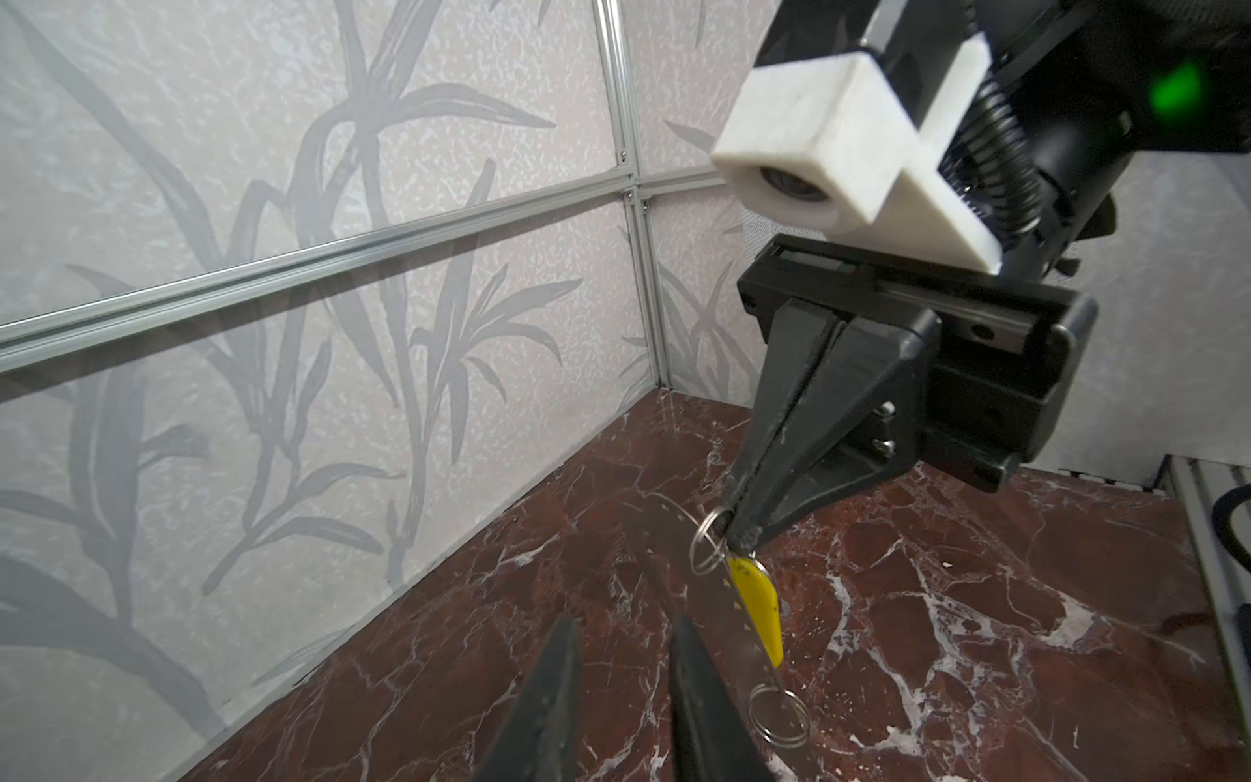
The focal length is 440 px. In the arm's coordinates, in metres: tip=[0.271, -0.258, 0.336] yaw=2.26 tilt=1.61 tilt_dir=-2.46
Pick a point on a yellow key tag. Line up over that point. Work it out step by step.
Yellow key tag: pixel (749, 574)
Spot straight below the gripper: below the picture
Error right in the picture ≈ 0.038 m
Error up in the picture ≈ 0.046 m
Picture right, in the arm's axes = (cos(yaw), sin(yaw)) = (cos(2.26), sin(2.26)) = (-0.636, 0.772)
Picture up, in the arm's axes = (-sin(yaw), cos(yaw)) = (-0.772, -0.636)
Move = error right × picture right + error up × picture up = 0.038 × (-0.636, 0.772) + 0.046 × (-0.772, -0.636) = (-0.060, 0.000) m
Goal = tip + move = (0.271, -0.258) + (-0.060, 0.000) = (0.211, -0.258) m
Distance to move = √((-0.060)² + 0.000²) = 0.060 m
Lined up before moving (within 0.02 m)? 0.060 ≥ 0.02, so no
